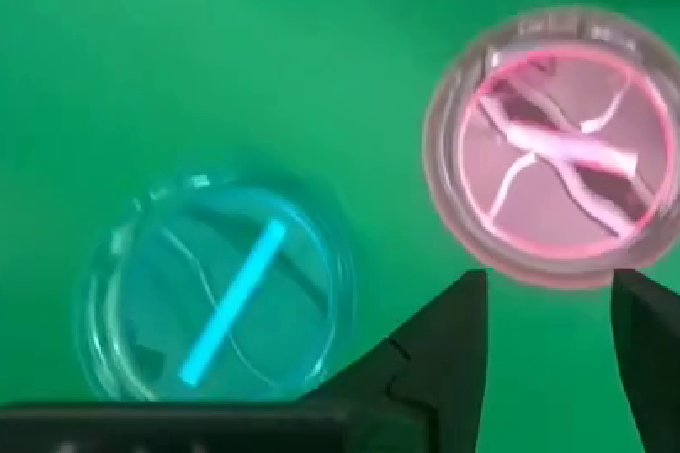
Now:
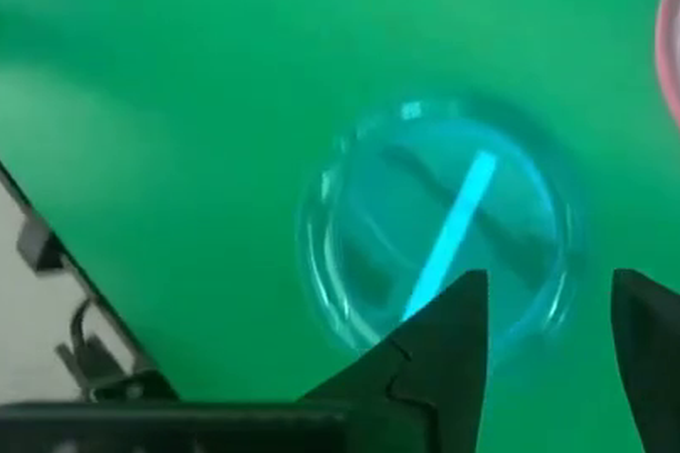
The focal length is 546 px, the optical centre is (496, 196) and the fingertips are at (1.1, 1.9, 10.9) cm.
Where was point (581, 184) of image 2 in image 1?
[359, 252]
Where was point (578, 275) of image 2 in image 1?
[347, 336]
